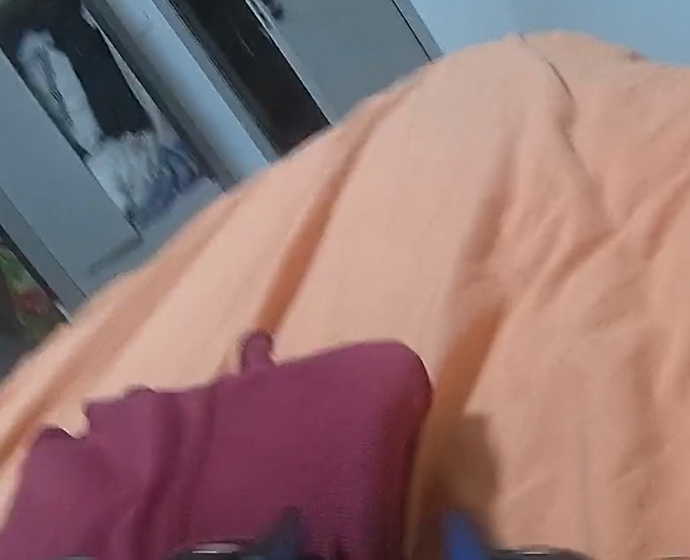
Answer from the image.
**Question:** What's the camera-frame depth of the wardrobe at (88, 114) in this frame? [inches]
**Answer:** Estimated at 111.2 inches.

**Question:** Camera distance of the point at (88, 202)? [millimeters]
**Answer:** The depth is 2822 millimeters.

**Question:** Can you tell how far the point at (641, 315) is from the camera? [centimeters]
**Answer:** About 24.6 centimeters from the camera.

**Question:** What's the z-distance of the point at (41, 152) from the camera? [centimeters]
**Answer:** 272.0 centimeters, roughly.

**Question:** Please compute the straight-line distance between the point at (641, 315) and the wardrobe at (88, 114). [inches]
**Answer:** roughly 118.3 inches

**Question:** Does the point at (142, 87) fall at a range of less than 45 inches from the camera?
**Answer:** no

